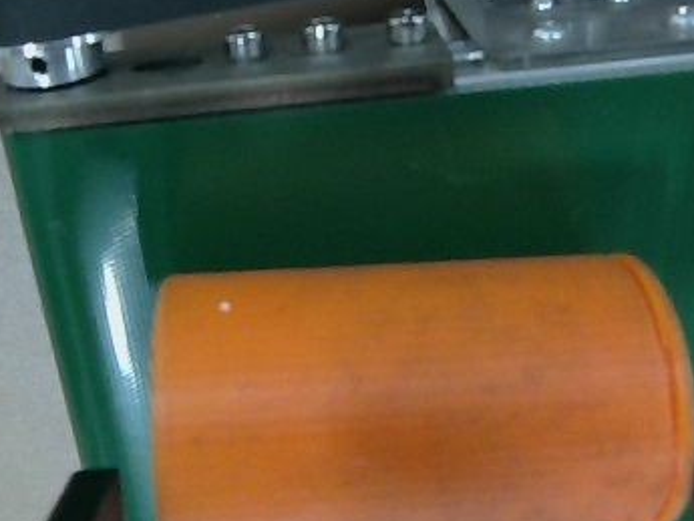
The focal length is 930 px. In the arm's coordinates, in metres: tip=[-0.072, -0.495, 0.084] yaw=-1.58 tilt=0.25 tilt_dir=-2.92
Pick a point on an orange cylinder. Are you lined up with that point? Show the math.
Orange cylinder: pixel (395, 407)
Going straight down, the gripper lands at: (399, 484)
Offset right in the image: about -0.002 m
Offset up in the image: about 0.020 m
Image right, in the arm's axes = (cos(yaw), sin(yaw)) = (cos(-1.58), sin(-1.58)) = (-0.009, -1.000)
Image up, in the arm's axes = (-sin(yaw), cos(yaw)) = (1.000, -0.009)
Move = offset right * image right + offset up * image up = -0.002 * (-0.009, -1.000) + 0.020 * (1.000, -0.009) = (0.020, 0.002) m
Target = tip + move = (-0.072, -0.495) + (0.020, 0.002) = (-0.052, -0.493) m
Distance to move = sqrt(0.020^2 + 0.002^2) = 0.02010 m
Lined up (within 0.02 m)? 0.02010 >= 0.02, so no
